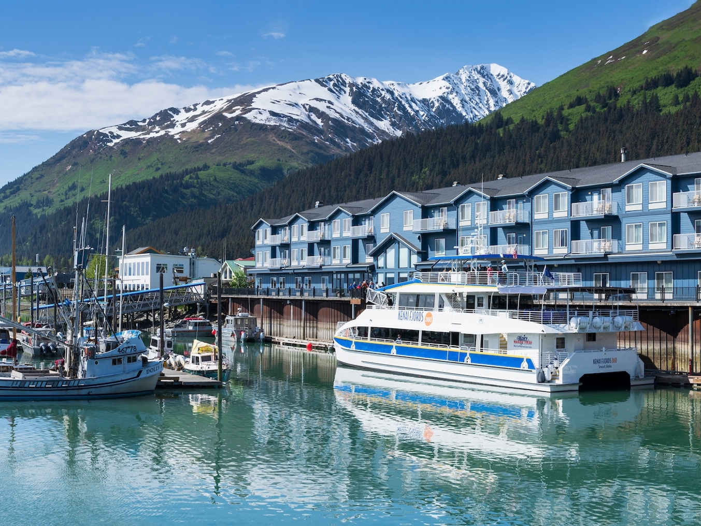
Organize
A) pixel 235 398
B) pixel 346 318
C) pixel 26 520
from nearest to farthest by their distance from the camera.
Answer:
pixel 26 520 → pixel 235 398 → pixel 346 318

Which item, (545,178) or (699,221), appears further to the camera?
(545,178)

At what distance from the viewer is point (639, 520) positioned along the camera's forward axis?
920 inches

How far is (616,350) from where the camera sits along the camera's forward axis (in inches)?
1811

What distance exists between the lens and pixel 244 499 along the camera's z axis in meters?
26.0

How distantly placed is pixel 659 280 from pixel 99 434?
39.5m

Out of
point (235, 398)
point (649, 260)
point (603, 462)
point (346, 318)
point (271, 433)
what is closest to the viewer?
point (603, 462)

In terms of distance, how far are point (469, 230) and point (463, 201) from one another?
2847mm

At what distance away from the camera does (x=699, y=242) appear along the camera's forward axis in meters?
52.5

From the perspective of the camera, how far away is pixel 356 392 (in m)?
49.2

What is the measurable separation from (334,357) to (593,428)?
115ft

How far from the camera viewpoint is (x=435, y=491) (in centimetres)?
2700

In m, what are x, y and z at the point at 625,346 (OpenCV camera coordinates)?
(18.21, 5.52, 50.98)

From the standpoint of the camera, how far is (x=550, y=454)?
31787mm

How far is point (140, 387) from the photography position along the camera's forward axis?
1812 inches

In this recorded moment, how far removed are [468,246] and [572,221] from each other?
8866 mm

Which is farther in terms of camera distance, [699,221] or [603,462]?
[699,221]

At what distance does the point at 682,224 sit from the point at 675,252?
2.51 meters

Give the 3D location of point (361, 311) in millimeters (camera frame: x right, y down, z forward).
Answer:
(1069, 4488, 72025)

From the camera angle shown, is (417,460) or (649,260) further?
(649,260)

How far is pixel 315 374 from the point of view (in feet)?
189

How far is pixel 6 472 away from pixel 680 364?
126 ft

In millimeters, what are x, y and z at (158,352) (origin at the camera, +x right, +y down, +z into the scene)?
(-14866, 6949, 61324)
